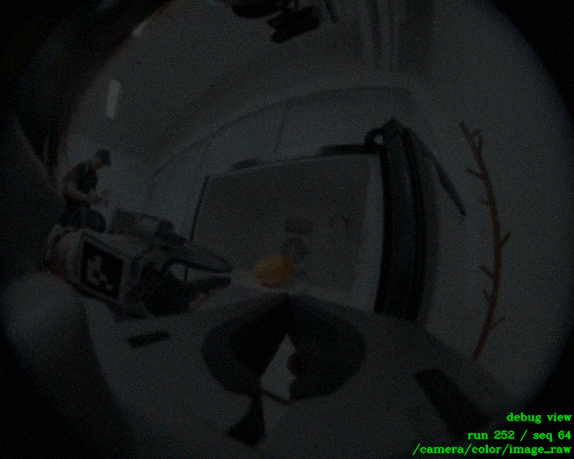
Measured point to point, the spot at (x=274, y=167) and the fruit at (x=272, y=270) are 0.188 metres apart.
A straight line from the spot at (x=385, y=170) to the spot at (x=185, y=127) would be 3.924 metres long.
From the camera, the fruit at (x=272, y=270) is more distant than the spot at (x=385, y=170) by 0.097 metres.
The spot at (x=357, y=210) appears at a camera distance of 0.326 metres.
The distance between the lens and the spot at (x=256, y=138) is 1.011 metres.
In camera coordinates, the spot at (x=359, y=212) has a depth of 0.313 metres.
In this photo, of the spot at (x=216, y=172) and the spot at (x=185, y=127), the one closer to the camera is the spot at (x=216, y=172).
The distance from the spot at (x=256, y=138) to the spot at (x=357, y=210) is 1.083 metres.
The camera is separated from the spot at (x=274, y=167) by 0.225 metres.
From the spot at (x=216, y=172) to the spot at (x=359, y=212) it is 0.366 metres.
